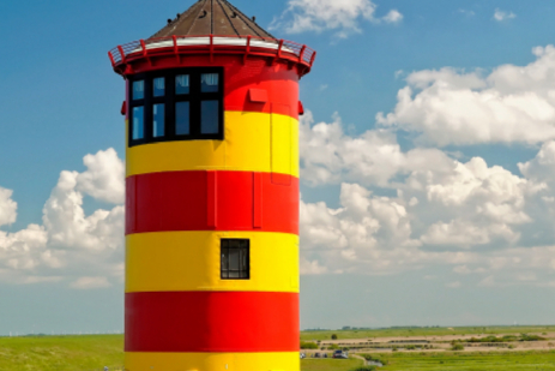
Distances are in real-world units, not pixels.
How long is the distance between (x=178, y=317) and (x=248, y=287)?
7.19 feet

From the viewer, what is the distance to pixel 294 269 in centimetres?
2712

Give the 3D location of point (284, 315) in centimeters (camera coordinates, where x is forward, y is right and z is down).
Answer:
(2644, 21, 387)

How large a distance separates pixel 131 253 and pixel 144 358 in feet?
10.4

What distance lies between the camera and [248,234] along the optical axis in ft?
85.3

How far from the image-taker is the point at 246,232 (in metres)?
26.0

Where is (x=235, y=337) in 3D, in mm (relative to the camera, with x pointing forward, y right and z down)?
(25440, -1205, 4370)

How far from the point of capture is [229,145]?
26.1 metres

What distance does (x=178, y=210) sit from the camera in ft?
85.3

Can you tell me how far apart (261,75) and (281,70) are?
0.76m

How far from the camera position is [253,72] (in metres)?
26.6

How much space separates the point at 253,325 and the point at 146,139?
6.37m

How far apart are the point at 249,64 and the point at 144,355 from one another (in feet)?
29.8

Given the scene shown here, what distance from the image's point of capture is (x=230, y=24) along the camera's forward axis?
27.6m

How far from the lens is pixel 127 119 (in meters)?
27.7

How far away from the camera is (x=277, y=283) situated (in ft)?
86.4

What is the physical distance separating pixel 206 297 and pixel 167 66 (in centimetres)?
685

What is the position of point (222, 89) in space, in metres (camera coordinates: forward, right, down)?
(26.29, -1.60, -2.80)
